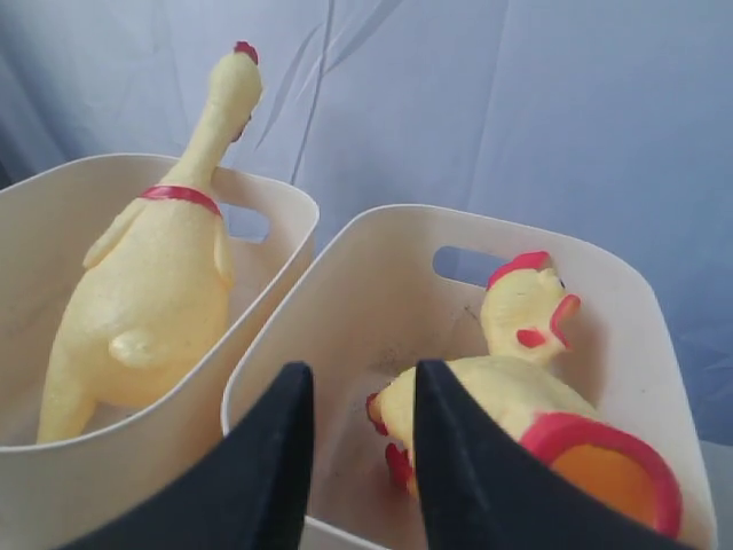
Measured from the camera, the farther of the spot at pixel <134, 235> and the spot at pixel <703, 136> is the spot at pixel <703, 136>.
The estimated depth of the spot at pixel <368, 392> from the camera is 400 mm.
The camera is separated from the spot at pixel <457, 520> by 76 mm.
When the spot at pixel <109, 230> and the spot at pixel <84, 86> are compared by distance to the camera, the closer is the spot at pixel <109, 230>.
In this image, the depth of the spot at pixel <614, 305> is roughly 331 mm.
